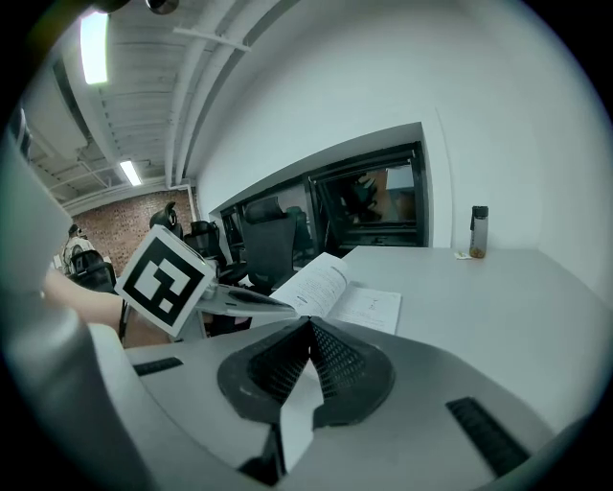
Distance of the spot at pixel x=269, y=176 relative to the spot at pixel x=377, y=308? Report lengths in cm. About 130.3 centimeters
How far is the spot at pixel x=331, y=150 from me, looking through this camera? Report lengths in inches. About 32.3 inches
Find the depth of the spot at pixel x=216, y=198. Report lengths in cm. About 210.2 centimeters
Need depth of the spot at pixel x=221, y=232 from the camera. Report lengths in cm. About 290.9 centimeters
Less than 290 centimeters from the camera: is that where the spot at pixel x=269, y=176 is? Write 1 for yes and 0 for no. 1
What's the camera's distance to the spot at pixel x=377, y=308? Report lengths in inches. About 11.7 inches
